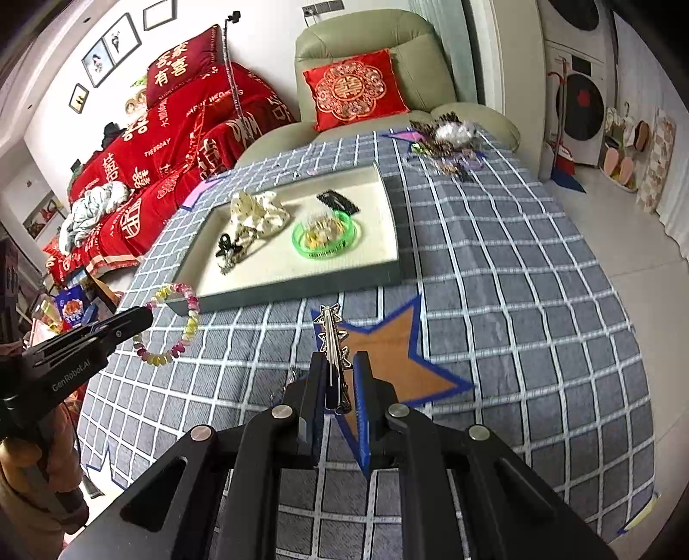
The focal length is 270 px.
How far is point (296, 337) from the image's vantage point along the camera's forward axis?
0.821ft

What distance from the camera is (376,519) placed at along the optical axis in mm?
137

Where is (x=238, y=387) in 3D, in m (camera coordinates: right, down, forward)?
(-0.095, 0.090, 0.231)

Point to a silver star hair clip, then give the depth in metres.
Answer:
(330, 332), 0.139 metres

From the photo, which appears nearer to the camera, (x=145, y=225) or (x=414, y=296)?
(x=414, y=296)

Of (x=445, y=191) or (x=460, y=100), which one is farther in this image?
(x=460, y=100)

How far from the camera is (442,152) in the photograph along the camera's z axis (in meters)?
0.39

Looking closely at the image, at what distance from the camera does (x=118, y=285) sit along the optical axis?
156.3 centimetres

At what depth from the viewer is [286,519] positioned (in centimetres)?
14.8

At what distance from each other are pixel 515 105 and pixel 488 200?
1071 mm

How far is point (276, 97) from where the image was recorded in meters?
1.33

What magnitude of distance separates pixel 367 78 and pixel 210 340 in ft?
3.80

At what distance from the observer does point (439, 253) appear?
268mm

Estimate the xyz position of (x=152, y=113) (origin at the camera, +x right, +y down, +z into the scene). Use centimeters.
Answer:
(-134.5, -131.7, 122.0)

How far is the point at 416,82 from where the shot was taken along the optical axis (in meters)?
0.87

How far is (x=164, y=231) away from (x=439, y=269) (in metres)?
0.58

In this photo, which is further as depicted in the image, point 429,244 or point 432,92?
point 432,92

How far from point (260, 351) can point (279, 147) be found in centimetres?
83.8
